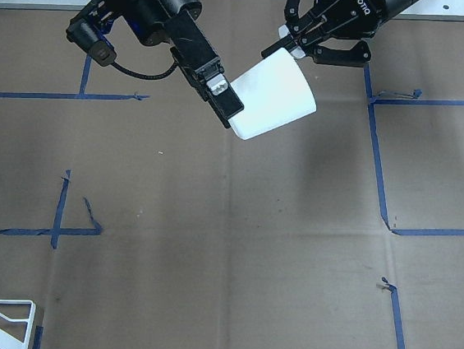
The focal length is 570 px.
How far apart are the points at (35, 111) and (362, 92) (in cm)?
55.0
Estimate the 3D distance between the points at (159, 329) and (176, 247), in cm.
11.8
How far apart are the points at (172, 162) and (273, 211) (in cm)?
17.8
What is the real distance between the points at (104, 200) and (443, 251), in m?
0.517
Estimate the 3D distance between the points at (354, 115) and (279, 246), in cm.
26.6
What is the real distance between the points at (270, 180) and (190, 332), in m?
0.257
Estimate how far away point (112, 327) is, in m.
0.777
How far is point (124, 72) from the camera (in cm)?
97.9
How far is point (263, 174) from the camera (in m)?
0.903
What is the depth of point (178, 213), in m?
0.865
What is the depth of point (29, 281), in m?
0.803
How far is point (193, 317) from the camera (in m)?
0.794
